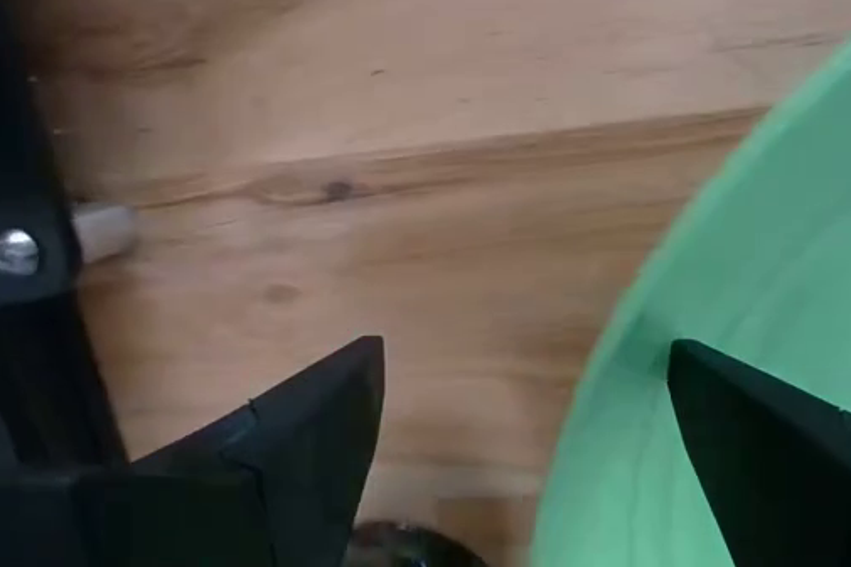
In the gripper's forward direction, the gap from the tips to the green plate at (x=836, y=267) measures 1.3 cm.
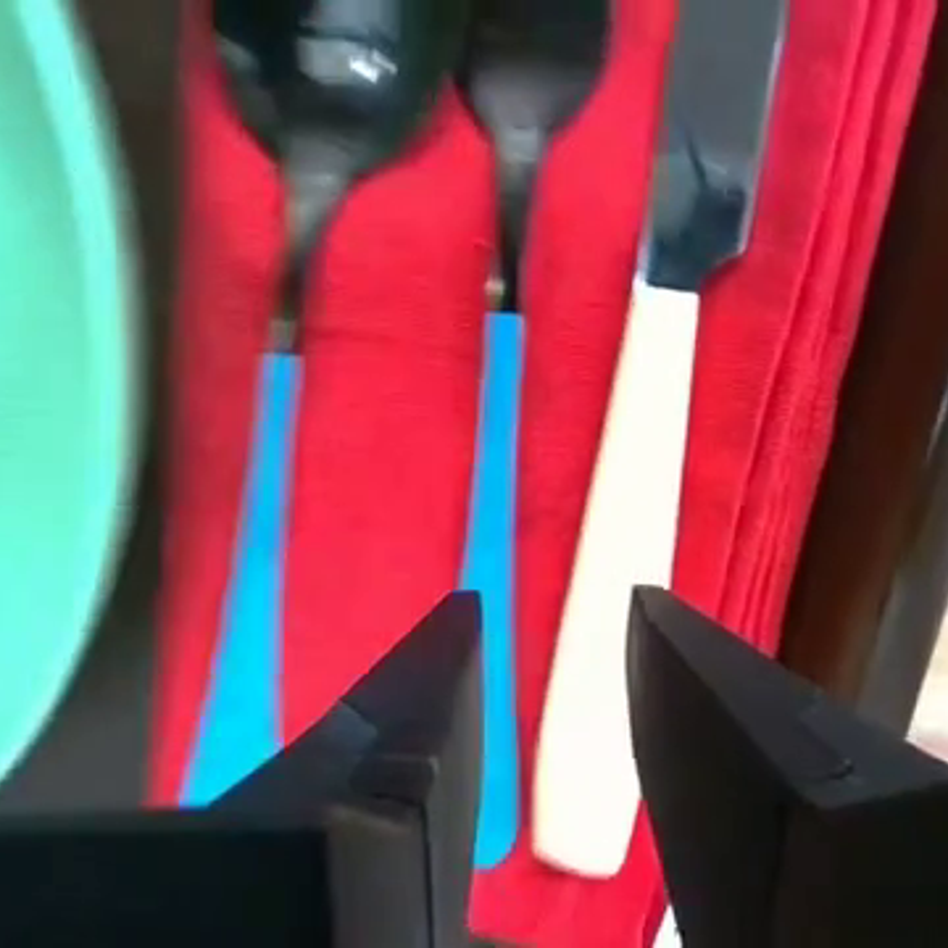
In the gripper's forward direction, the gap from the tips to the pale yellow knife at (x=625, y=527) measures 3.7 cm.
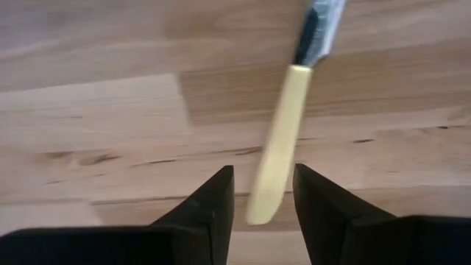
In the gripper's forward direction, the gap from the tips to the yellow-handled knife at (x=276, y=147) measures 2.8 cm.
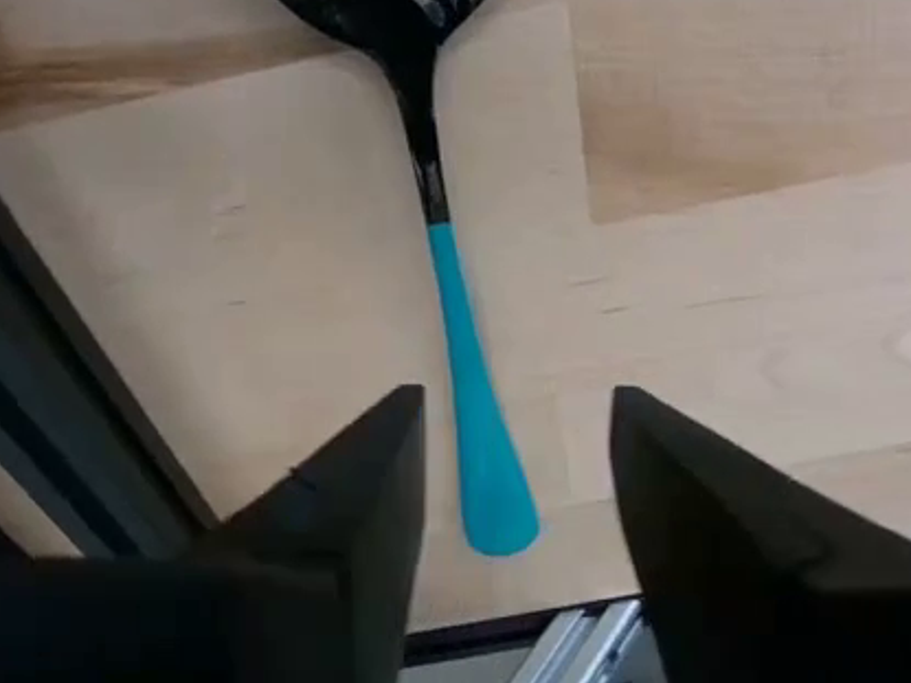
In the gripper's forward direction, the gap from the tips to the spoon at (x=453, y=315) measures 5.5 cm.
